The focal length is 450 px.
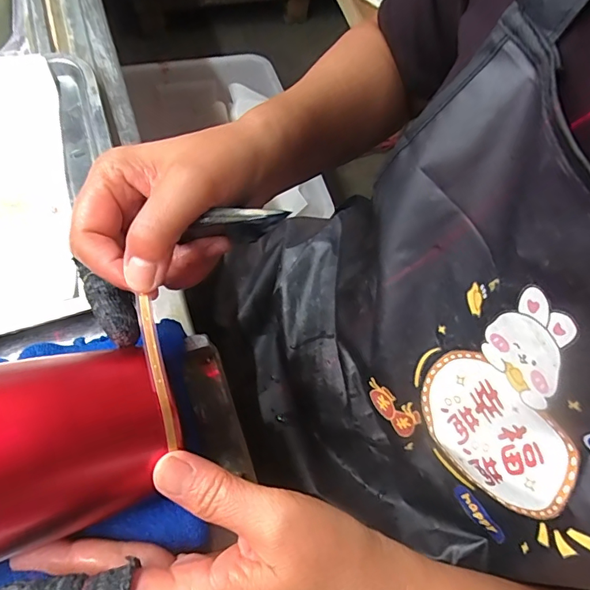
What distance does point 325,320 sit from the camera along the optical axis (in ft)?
1.196

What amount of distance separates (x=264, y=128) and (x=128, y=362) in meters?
0.146

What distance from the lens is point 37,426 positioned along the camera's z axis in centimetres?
18.4

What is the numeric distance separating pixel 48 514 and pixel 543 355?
0.215m

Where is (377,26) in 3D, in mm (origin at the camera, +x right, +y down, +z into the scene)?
(62, -205, 358)

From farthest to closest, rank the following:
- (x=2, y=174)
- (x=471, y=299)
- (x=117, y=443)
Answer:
(x=2, y=174), (x=471, y=299), (x=117, y=443)

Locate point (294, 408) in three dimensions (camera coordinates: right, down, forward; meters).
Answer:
(-0.001, 0.090, 0.350)

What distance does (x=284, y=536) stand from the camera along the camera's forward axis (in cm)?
17.3

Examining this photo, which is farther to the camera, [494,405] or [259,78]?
[259,78]

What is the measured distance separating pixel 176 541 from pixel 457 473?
16.2cm

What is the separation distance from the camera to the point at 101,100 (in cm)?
39.0

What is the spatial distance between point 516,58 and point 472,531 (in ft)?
0.833

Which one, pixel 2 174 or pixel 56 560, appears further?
pixel 2 174

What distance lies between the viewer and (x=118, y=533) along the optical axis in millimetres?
202

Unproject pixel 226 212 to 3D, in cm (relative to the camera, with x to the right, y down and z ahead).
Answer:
(-3.4, -4.0, 21.8)

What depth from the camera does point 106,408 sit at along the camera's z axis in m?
0.198

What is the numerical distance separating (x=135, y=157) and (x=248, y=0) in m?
1.704

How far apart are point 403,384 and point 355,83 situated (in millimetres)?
208

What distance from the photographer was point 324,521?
7.26 inches

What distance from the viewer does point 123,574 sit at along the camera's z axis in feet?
0.555

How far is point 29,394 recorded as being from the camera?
18.8cm

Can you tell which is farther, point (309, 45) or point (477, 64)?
point (309, 45)

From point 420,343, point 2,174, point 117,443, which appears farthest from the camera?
point 2,174
